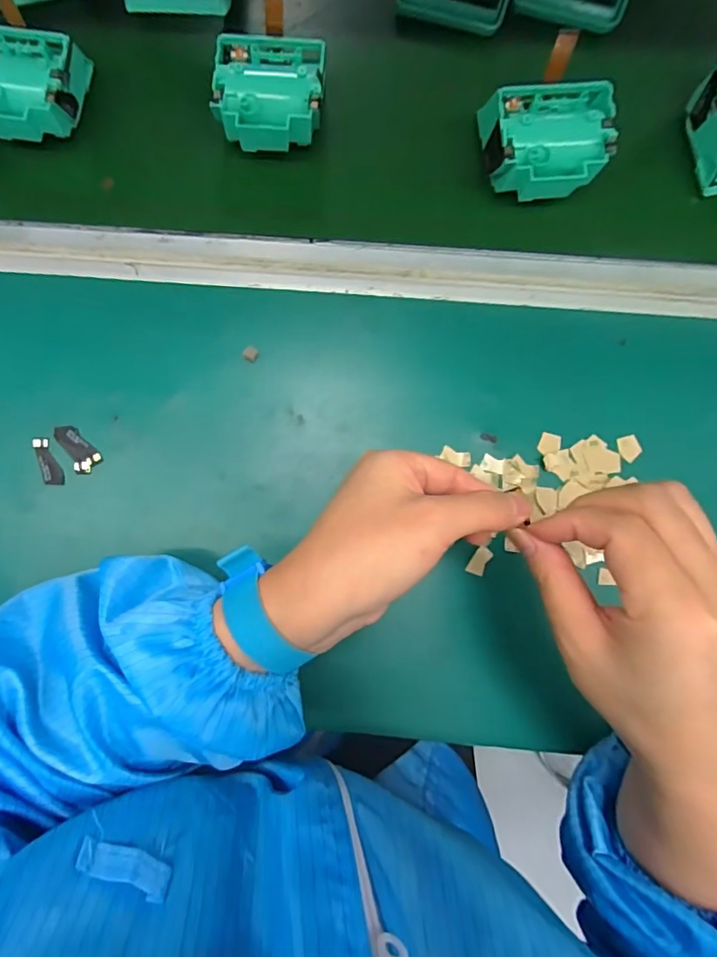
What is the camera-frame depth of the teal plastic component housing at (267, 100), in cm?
35.1
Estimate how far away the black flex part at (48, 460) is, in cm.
34.8
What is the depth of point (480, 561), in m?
0.332
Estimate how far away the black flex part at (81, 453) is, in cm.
34.7
